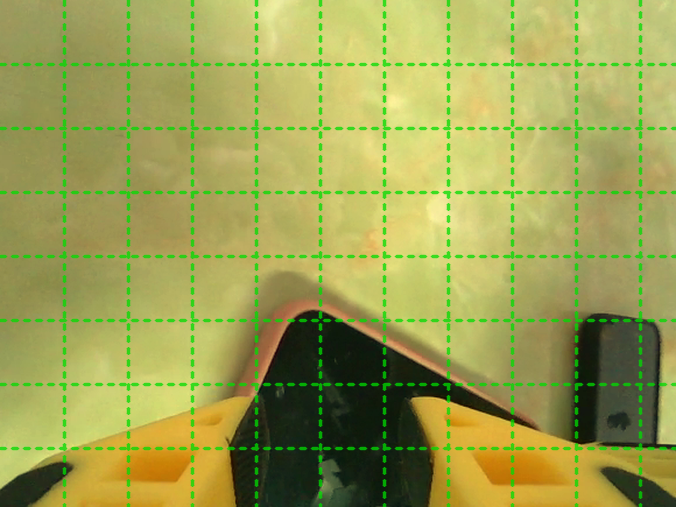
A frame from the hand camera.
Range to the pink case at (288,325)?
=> 13.5 centimeters.
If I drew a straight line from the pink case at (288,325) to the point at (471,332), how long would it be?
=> 9.7 centimeters.
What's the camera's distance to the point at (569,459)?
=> 6.4 centimeters.
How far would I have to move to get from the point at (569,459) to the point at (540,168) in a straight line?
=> 19.7 centimeters.
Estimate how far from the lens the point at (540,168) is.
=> 23.4 centimeters.
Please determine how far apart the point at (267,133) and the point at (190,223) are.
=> 3.9 centimeters.
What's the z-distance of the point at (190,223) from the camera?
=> 13.1 centimeters.
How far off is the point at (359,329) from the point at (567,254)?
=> 15.1 centimeters.
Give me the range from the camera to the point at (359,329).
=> 14.9 centimeters.
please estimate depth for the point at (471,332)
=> 19.9 centimeters.
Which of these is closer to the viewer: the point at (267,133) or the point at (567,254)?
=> The point at (267,133).
